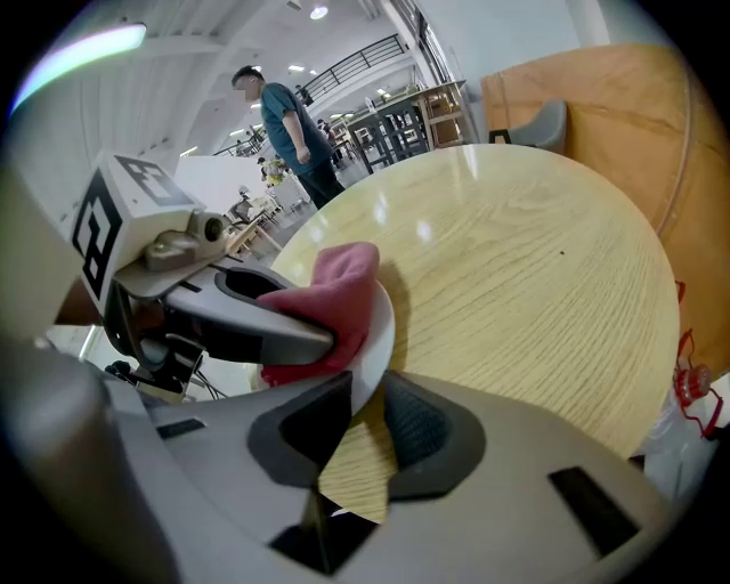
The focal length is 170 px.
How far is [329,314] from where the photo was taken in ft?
0.402

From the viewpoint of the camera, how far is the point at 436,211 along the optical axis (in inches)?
7.55

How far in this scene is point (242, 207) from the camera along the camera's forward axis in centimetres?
387.1

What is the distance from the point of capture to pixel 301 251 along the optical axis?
0.318 metres

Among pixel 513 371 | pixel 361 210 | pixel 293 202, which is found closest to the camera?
pixel 513 371

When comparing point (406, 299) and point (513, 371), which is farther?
point (406, 299)

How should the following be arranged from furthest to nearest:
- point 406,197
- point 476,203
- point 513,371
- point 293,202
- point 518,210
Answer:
point 293,202 > point 406,197 > point 476,203 > point 518,210 > point 513,371

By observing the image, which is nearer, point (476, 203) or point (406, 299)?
point (406, 299)

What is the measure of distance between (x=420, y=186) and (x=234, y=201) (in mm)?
6075

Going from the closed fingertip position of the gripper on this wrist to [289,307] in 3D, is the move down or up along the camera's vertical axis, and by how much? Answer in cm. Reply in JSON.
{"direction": "up", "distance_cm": 3.7}

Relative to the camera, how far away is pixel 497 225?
0.443 ft

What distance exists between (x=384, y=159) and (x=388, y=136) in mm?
304

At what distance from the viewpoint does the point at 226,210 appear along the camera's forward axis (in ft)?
12.421

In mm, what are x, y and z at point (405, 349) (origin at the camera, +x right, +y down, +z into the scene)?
(27, 45, 112)

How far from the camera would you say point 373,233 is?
0.227m

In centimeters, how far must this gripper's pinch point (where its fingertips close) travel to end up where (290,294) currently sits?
6.7

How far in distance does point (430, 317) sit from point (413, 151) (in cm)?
257.0

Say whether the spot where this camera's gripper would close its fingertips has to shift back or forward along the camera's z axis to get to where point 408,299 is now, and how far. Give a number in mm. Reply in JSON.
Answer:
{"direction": "forward", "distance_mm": 30}

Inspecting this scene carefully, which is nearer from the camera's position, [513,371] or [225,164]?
[513,371]

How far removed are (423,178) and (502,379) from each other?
319 mm

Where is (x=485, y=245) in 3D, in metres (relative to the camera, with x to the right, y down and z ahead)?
(0.104, -0.035, 0.129)

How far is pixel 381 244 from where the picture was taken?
20.2 cm

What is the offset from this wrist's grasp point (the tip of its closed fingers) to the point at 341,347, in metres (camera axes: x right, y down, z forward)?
(-0.012, -0.005, 0.019)

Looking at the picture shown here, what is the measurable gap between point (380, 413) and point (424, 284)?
10.4 cm

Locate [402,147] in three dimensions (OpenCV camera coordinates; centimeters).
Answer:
(51.8, -198.0, 203.0)

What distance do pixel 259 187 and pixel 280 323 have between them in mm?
6766

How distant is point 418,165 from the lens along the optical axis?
1.085 ft
